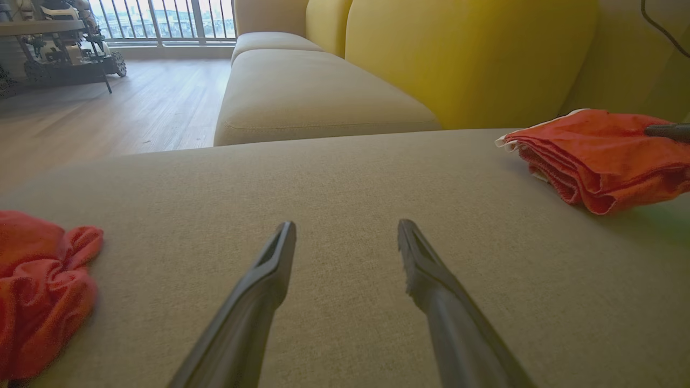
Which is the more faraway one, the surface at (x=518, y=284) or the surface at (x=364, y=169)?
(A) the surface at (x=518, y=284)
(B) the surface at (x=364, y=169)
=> (B) the surface at (x=364, y=169)
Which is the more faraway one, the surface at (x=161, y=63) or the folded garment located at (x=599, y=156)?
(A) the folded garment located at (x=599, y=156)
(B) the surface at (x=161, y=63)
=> (B) the surface at (x=161, y=63)
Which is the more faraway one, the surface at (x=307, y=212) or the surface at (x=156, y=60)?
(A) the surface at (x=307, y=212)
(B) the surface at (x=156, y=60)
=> (B) the surface at (x=156, y=60)
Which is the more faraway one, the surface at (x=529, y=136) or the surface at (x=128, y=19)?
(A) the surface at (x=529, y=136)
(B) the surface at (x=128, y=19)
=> (B) the surface at (x=128, y=19)
